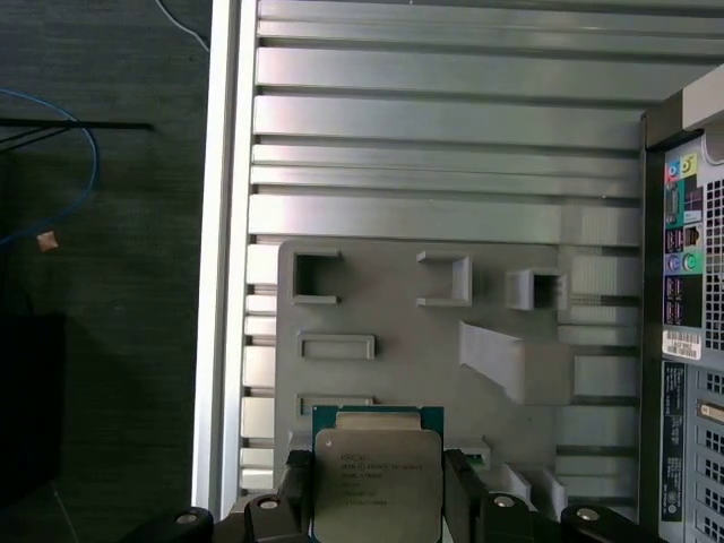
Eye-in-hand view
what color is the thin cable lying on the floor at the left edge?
blue

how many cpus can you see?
just one

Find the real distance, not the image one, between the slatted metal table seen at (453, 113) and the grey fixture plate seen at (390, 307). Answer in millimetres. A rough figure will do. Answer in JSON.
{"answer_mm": 162}

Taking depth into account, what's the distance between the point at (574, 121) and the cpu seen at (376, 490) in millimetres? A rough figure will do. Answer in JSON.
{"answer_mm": 332}

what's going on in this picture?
a gripper is holding a cpu over a grey plate with raised holders on a slatted metal table, with the port side of a computer at the right.

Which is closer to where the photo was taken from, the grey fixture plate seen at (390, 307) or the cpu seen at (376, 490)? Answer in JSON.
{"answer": "cpu"}

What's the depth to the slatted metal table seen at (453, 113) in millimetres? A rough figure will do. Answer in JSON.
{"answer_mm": 356}

